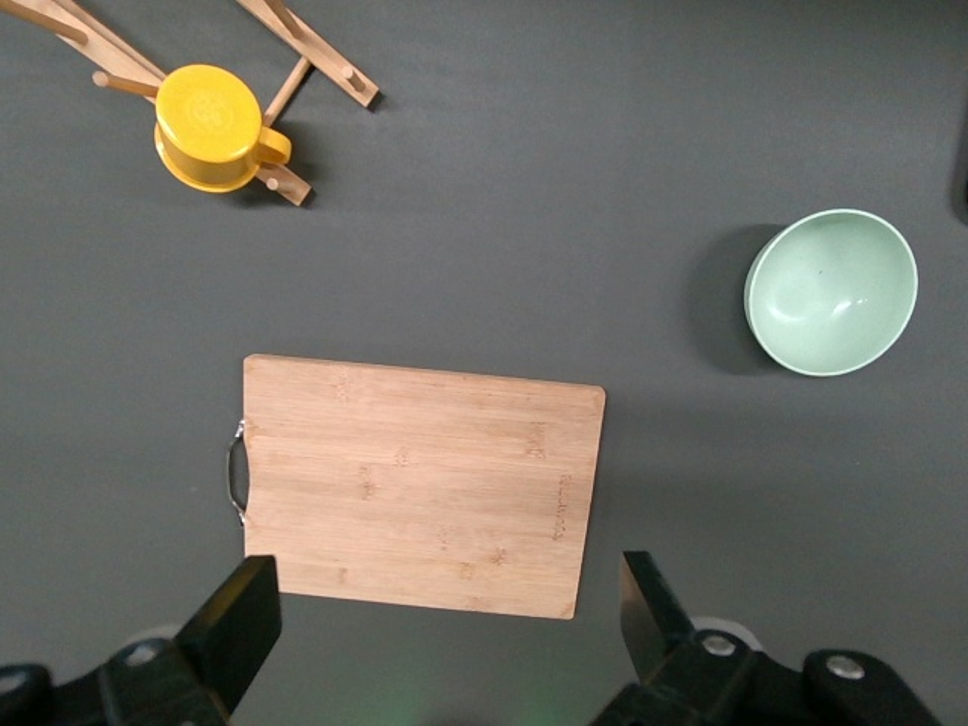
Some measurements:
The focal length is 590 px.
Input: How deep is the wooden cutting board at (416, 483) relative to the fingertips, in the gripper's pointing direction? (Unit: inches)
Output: 15.3 inches
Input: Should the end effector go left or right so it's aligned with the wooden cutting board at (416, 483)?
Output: Left
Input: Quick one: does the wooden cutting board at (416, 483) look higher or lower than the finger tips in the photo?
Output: Higher
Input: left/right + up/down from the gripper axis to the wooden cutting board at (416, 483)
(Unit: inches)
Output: 2.3 inches to the left / 3.2 inches down
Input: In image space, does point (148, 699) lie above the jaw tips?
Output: No
